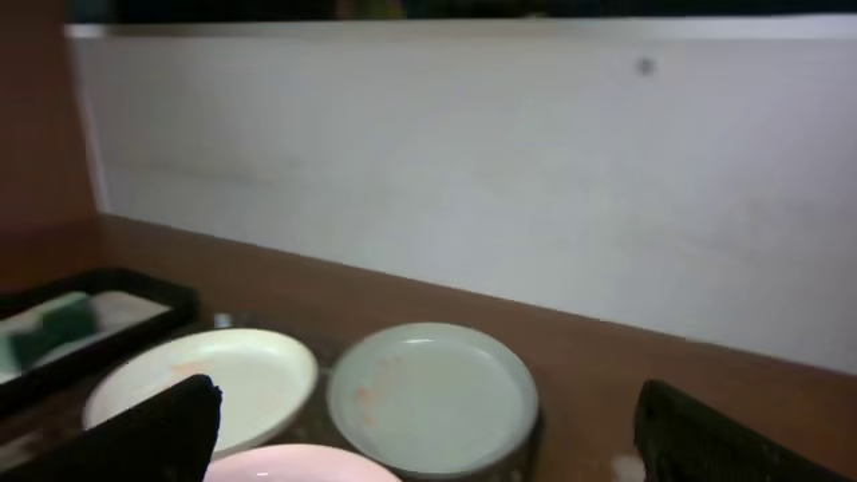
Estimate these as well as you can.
Prompt: Depth reading at the blue-green plate at (431, 399) in centimetres? Tell me briefly.
Response: The depth of the blue-green plate at (431, 399) is 42.1 cm.

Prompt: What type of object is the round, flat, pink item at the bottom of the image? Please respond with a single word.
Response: Plate

Prompt: Q: in the gripper's own frame, how should the end effector translate to align with the blue-green plate at (431, 399) in centimetres? Answer in a sentence.
Response: The in-plane displacement between the gripper axis and the blue-green plate at (431, 399) amounts to 0.5 cm to the right and 24.5 cm down.

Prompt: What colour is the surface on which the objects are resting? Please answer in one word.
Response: Brown

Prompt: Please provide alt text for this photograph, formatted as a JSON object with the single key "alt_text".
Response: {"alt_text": "Three plates in cream, grey-green and pink on a brown surface beside a dark-rimmed tray, with a pale wall behind and dark gripper fingers in the foreground."}

